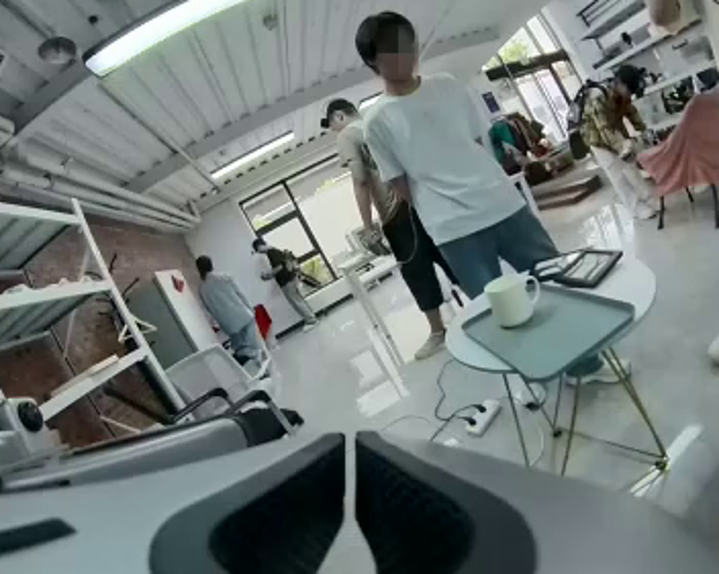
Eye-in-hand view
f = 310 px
Seen from the camera, the point at [215, 366] lies at a depth of 1.63m.
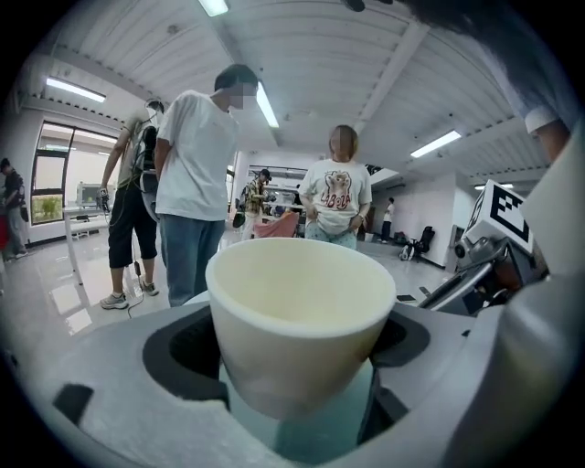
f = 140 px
Seen from the camera, the point at [338, 172] lies at a depth of 0.82m.
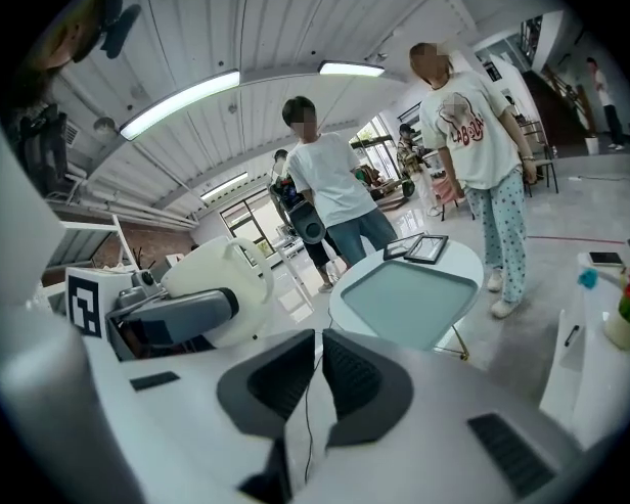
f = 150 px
Seen from the camera, the point at [443, 186] lies at a depth of 1.59m.
